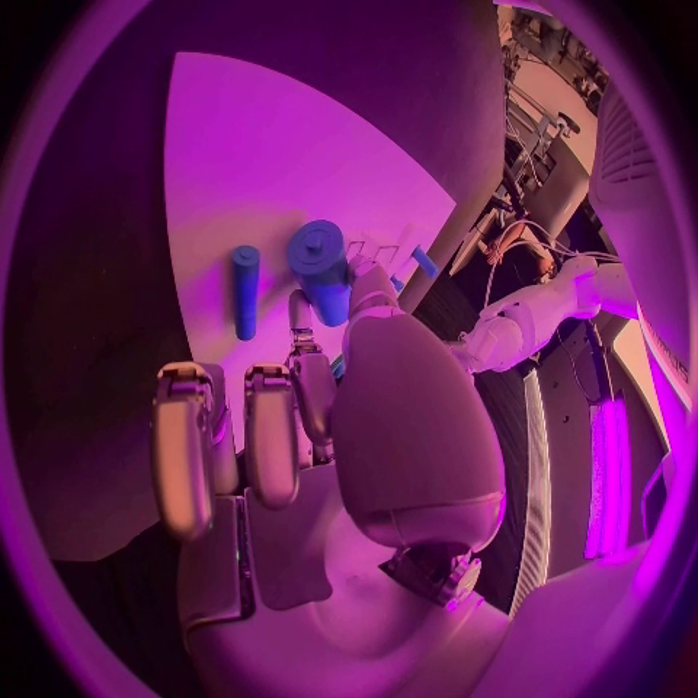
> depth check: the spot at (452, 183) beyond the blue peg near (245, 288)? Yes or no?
yes
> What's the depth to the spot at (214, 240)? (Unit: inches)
3.0
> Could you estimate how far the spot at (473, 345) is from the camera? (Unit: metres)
0.331
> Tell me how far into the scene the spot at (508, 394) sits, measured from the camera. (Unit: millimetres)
1645
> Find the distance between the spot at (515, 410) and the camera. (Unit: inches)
62.3
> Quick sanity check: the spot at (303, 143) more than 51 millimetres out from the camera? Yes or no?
yes
